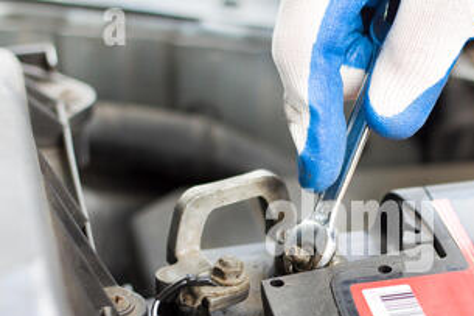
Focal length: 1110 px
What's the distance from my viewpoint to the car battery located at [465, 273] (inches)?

20.5 inches

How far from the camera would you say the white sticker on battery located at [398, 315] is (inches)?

19.4 inches

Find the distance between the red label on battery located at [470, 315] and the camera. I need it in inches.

19.5 inches

